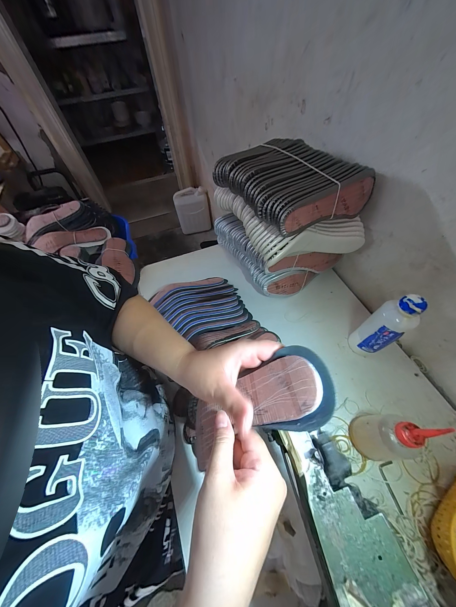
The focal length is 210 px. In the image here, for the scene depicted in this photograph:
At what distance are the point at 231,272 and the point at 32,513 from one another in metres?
0.513

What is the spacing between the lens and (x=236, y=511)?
155 mm

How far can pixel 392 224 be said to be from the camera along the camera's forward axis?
1.259 feet

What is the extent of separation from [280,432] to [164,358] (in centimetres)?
16.1

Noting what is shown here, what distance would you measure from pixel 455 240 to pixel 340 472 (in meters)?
0.359

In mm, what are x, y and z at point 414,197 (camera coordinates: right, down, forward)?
(301, -171, 333)

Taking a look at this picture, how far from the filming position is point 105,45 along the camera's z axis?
1.444m

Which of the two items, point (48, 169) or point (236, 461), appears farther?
point (48, 169)

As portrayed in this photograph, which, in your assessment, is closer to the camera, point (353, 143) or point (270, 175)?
point (270, 175)

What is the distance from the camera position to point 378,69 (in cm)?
31.8

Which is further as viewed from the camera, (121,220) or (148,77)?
(148,77)

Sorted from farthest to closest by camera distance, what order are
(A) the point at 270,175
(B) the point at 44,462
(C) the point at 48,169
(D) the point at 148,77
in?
(D) the point at 148,77, (C) the point at 48,169, (A) the point at 270,175, (B) the point at 44,462

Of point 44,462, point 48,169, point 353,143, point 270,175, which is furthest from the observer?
point 48,169

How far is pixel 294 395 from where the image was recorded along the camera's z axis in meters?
0.182

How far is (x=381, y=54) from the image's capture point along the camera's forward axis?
30.7cm

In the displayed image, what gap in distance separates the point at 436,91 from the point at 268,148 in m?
0.231

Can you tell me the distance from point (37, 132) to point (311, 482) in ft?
6.240

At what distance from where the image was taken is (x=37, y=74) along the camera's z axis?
105.3 centimetres

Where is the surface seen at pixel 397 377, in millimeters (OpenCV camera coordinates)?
(341, 149, 415)

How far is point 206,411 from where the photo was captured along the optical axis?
24.8 centimetres

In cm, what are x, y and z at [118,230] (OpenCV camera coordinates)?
(-41.2, -27.2, 77.3)

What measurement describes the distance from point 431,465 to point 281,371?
14.69 inches

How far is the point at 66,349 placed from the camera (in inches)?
7.59
